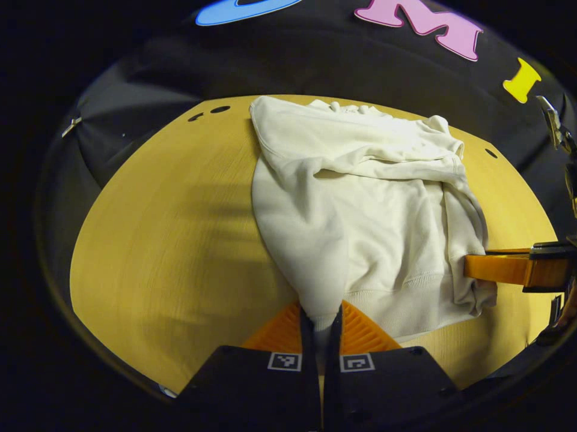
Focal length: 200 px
The white sweatshirt at pixel 361,198 is at a depth of eight inches.
The segment joining the round wooden table at pixel 169,240 and the white sweatshirt at pixel 361,198 has a length of nine inches.
The camera depth at the round wooden table at pixel 169,240 is seven inches.
Between pixel 338,346 and pixel 293,183, the one more in the foreground is pixel 338,346.
The distance of pixel 420,259 from pixel 324,159 is about six inches.
The camera sees pixel 197,120 at a depth of sixteen inches.
The camera is separated from pixel 193,108 by nineteen inches.
Seen from the camera, pixel 335,147 lies at a depth of nine inches.
